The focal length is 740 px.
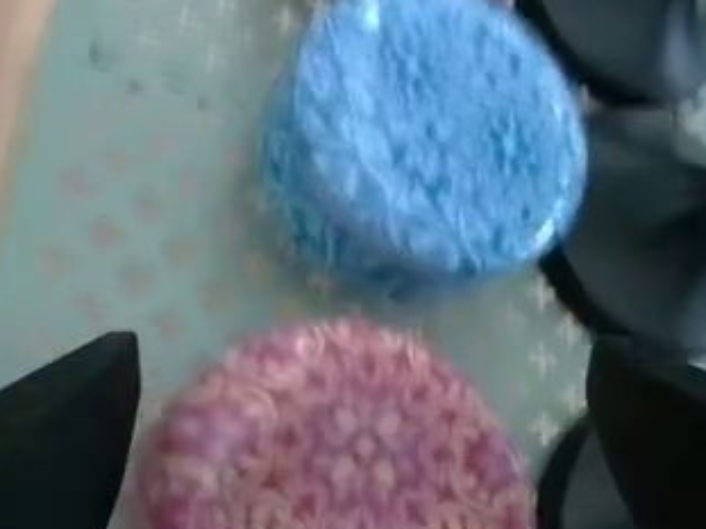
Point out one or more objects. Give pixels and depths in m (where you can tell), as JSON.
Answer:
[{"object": "green rack", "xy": [148, 178], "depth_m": 0.291}, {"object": "pink candle", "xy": [330, 491]}]

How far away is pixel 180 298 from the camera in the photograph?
0.924 ft

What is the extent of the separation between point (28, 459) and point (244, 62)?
0.275 metres

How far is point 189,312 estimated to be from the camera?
0.924 ft

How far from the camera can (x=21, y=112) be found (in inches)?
10.93

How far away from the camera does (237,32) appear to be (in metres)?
0.328

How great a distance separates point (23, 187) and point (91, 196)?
0.025 meters

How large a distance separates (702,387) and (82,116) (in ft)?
0.851

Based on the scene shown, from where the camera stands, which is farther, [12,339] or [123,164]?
[123,164]

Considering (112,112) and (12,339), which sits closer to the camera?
(12,339)

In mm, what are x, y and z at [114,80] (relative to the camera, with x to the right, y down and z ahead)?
(-99, -76, 297)

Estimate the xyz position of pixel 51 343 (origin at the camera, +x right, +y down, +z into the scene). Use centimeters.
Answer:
(-10.8, 2.8, 25.8)

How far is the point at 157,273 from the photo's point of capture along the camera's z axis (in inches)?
11.07

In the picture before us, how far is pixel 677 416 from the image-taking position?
0.088 m

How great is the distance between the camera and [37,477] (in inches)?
2.90

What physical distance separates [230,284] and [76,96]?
0.099m

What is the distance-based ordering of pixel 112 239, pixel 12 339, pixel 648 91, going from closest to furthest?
pixel 12 339
pixel 112 239
pixel 648 91

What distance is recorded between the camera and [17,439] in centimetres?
7.0
